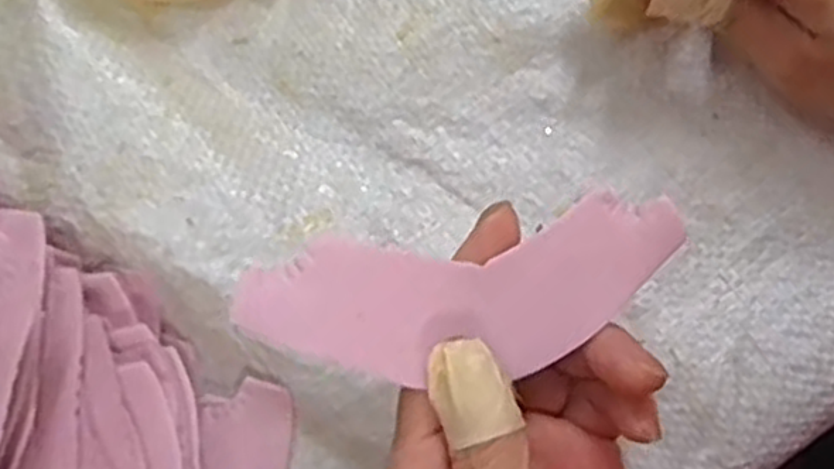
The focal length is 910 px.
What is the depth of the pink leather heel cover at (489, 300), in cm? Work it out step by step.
Endpoints: (231, 317), (684, 237)
True span: about 11.8 cm
Span in pixels = sqrt((684 - 231)^2 + (317 - 237)^2) = 460 px
Depth = focal length * true span / span in pixels = 910 * 11.8 / 460 = 23.3 cm
